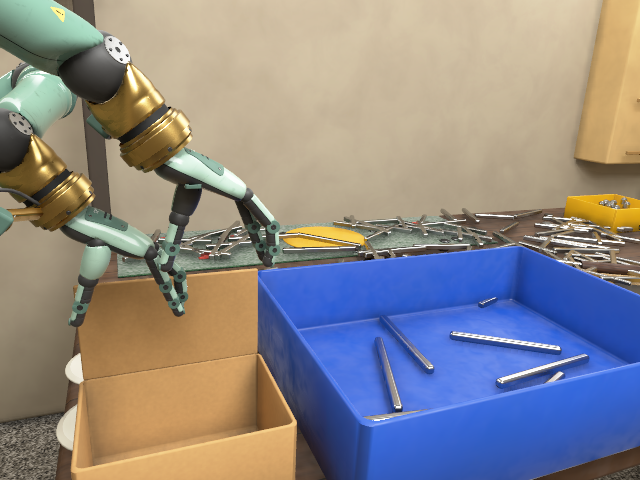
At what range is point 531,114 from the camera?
222.3cm

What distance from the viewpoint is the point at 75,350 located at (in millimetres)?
899

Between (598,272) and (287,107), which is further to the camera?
(287,107)

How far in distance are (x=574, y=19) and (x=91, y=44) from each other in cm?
232.4

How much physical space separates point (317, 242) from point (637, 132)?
65.34 inches

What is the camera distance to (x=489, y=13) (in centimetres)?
200.4

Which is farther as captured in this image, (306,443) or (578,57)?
(578,57)

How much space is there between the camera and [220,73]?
1.699 metres

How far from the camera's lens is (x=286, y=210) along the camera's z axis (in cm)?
193.0

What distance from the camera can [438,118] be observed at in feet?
6.749

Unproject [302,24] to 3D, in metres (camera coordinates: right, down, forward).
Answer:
(-0.061, -0.746, 1.751)

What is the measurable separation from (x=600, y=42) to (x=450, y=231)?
50.52 inches

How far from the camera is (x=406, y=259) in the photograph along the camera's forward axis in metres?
1.022

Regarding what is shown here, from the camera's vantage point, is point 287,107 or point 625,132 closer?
point 287,107

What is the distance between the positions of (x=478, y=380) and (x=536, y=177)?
5.754ft

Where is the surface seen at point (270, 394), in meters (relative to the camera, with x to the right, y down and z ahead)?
(-0.061, 0.190, 0.622)

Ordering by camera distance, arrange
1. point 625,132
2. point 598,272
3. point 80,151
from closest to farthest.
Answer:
point 598,272 → point 80,151 → point 625,132

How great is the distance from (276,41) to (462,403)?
149.5 centimetres

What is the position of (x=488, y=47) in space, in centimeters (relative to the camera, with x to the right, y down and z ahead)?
(68.2, -77.9, 204.7)

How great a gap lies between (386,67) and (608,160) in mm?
1108

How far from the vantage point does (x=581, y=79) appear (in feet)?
7.442

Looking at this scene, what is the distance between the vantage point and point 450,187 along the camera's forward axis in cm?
217.7

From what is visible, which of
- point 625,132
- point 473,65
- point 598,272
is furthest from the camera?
point 625,132
